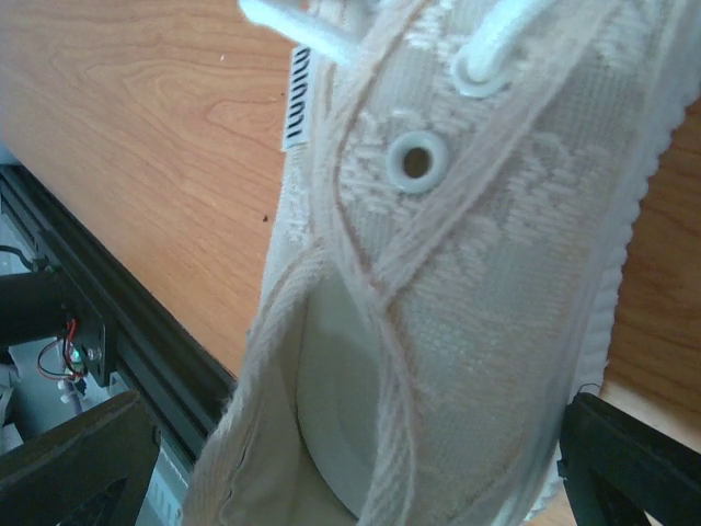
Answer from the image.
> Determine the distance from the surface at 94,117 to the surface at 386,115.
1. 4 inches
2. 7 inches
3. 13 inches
3.
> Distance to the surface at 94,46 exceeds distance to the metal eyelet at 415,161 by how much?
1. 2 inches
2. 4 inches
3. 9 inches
3.
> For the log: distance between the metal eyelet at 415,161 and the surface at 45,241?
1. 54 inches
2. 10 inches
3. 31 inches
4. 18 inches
4.
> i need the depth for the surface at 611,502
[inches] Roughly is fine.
3 inches
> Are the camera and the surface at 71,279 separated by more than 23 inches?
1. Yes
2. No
2.
